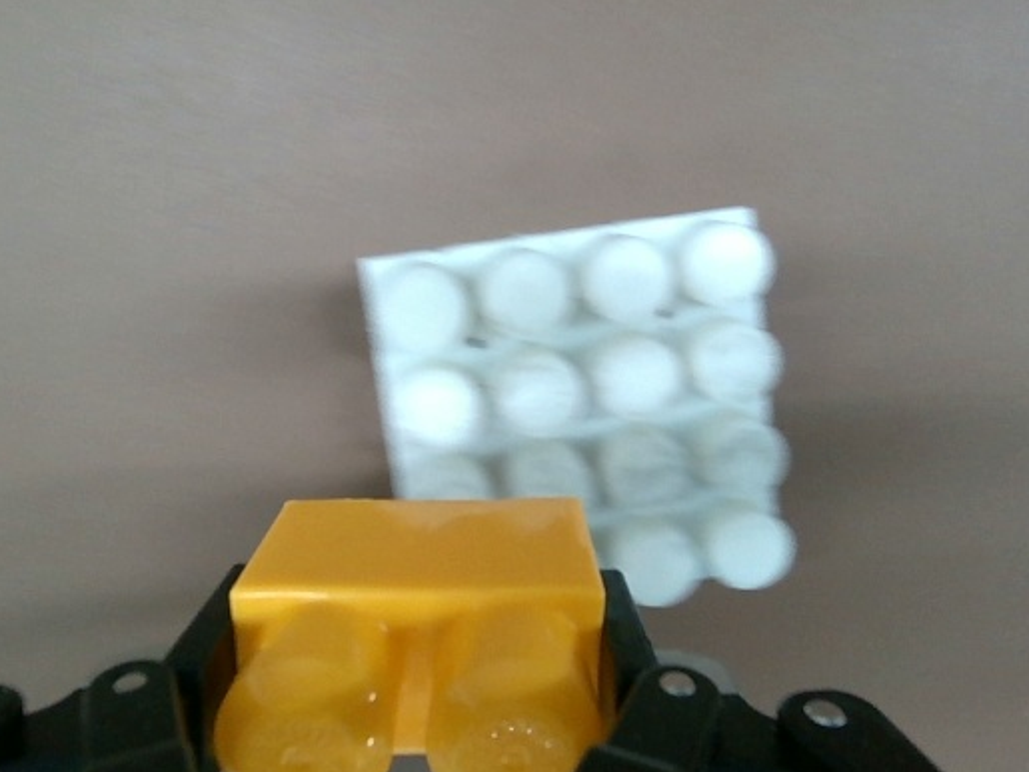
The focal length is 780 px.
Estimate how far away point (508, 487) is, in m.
0.254
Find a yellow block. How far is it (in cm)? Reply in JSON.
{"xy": [432, 629], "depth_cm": 12.5}
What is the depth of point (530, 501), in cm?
15.8
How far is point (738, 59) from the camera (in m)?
0.252
